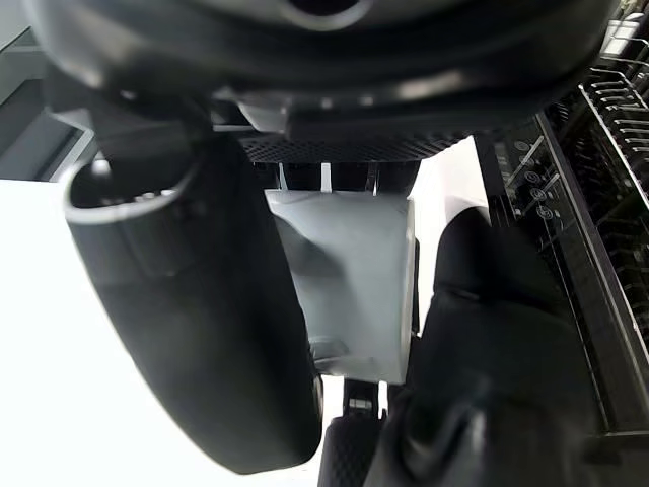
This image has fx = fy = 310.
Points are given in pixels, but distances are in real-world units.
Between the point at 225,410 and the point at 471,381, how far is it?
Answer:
5.0 centimeters.
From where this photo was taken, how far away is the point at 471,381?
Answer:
6.2 centimeters.
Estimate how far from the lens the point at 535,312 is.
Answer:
7.0 centimeters.
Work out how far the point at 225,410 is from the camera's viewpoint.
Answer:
6.3 centimeters.
